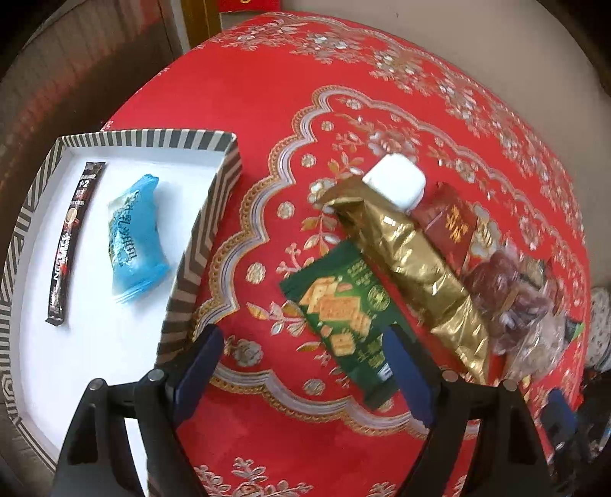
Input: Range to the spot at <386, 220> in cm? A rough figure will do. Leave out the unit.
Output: 12
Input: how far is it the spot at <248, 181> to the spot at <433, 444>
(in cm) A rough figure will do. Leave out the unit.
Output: 17
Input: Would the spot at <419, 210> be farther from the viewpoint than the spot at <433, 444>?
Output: yes
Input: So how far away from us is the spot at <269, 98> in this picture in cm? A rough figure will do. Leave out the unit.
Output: 18
